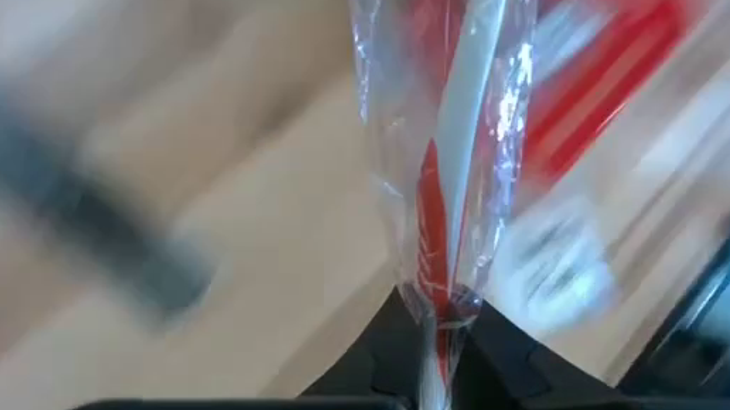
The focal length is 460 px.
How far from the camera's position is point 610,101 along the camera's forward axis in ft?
0.78

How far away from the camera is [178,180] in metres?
0.20

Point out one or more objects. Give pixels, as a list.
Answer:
- clear wrapper [449, 153]

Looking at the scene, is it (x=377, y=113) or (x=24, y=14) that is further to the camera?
(x=377, y=113)

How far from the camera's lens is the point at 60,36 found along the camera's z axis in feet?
0.59

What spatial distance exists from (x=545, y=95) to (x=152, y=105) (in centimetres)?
20.3

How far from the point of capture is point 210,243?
0.685 feet

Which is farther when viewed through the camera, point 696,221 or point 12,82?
point 696,221

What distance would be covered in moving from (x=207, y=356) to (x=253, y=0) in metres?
0.16

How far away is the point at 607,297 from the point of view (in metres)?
0.33

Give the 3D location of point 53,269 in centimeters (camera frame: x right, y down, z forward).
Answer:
(-12.2, 2.5, 18.5)

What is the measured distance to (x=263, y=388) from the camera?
22.7cm

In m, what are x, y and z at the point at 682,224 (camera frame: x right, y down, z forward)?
(0.266, 0.016, 0.363)

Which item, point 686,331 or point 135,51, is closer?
point 135,51

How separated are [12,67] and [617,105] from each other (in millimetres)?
267

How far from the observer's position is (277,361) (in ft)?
0.75

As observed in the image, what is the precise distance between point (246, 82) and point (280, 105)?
1.7 centimetres

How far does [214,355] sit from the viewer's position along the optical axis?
0.21 meters
